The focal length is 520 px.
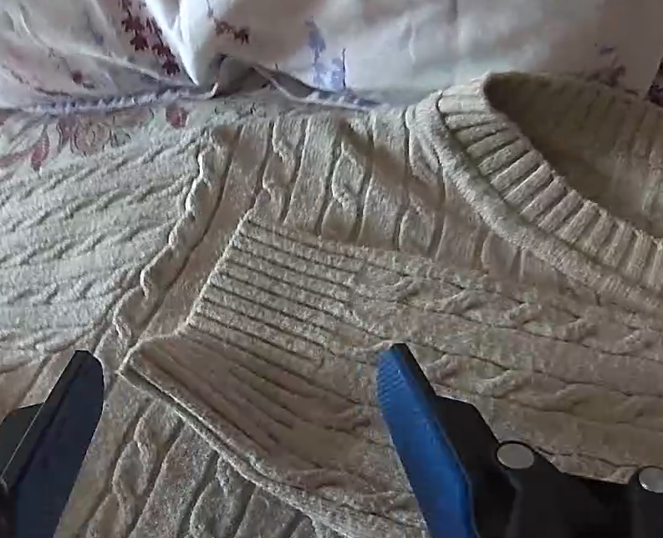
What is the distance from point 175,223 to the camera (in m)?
0.196

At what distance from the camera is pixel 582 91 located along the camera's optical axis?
0.520 feet

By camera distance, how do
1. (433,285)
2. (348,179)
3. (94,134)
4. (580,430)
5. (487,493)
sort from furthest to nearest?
(94,134) > (348,179) > (433,285) > (580,430) > (487,493)

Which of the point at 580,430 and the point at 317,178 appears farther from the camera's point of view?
the point at 317,178

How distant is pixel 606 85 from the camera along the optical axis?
6.22 inches

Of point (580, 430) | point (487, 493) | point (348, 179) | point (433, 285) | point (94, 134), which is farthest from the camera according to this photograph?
point (94, 134)

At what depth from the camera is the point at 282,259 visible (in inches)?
7.03

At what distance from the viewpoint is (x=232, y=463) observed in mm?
136

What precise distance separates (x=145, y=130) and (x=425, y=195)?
0.492 feet

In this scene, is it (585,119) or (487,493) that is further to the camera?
(585,119)

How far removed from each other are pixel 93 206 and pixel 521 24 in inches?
7.57

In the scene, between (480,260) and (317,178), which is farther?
(317,178)

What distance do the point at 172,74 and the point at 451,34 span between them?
140mm

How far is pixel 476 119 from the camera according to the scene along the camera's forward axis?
16.7 cm

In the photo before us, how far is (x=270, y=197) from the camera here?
0.197 m

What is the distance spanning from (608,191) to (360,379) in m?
0.111

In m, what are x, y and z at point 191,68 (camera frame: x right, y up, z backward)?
(-0.062, 0.091, -0.217)

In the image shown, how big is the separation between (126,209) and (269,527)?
0.145m

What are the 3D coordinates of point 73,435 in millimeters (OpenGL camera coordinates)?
(-48, -34, -88)

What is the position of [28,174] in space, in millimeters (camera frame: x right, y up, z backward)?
(-173, 53, -255)

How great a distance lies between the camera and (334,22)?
173 mm

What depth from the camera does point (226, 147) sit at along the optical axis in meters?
0.210

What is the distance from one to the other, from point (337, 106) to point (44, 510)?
0.656 ft
